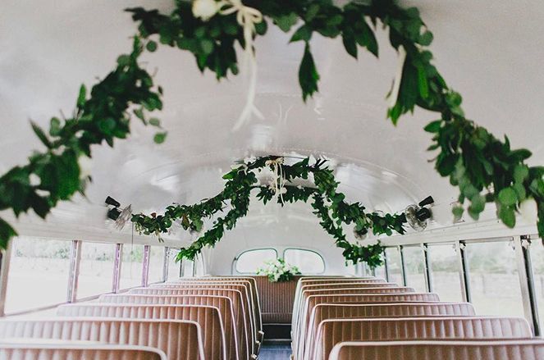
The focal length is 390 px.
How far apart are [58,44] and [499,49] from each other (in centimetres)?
207

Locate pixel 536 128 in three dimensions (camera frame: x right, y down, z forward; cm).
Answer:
(154, -30, 229)

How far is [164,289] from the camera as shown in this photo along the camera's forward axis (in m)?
4.25

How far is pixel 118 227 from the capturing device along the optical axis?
478 centimetres

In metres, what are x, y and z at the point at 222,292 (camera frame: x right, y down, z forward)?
(-0.53, 1.20, 4.19)

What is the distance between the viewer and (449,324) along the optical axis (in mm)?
2400

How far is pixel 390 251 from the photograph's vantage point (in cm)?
725

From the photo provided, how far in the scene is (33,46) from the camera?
1825 mm

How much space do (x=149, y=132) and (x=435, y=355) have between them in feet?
8.85

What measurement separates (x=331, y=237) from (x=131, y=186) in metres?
6.02

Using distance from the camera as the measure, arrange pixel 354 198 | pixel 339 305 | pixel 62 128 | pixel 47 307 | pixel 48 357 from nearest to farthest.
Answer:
pixel 62 128 → pixel 48 357 → pixel 339 305 → pixel 47 307 → pixel 354 198

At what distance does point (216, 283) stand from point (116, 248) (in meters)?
1.62

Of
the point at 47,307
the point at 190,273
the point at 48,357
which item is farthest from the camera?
the point at 190,273

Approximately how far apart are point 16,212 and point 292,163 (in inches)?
170

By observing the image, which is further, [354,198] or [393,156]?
[354,198]

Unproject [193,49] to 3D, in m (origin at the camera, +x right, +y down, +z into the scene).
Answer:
(-0.26, -0.44, 1.31)

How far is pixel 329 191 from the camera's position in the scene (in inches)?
175

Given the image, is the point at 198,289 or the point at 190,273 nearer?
the point at 198,289

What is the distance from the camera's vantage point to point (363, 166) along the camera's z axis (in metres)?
4.78

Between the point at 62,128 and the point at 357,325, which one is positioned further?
the point at 357,325

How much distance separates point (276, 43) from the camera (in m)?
2.19

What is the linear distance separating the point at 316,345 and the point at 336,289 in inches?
71.1

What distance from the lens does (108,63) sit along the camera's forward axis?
2.12 m
